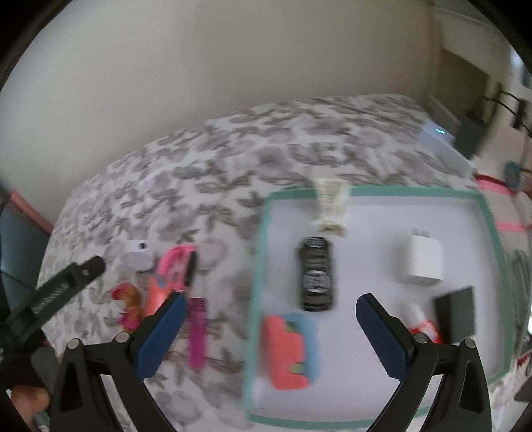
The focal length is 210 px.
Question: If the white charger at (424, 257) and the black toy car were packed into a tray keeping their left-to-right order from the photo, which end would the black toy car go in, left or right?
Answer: Left

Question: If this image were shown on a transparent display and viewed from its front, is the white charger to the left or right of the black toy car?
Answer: Right

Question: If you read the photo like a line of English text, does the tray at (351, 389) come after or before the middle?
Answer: After

